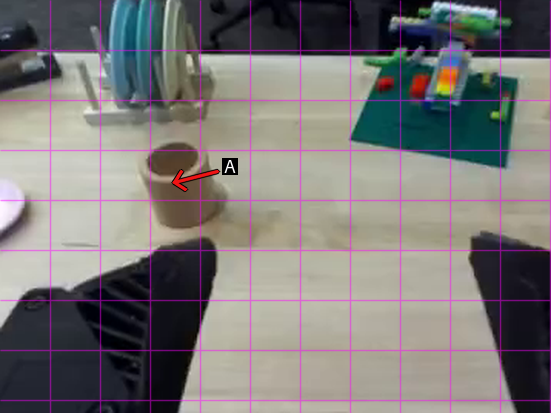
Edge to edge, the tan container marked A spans 55mm.
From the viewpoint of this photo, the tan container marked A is 463mm away.
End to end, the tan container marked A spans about 77mm.
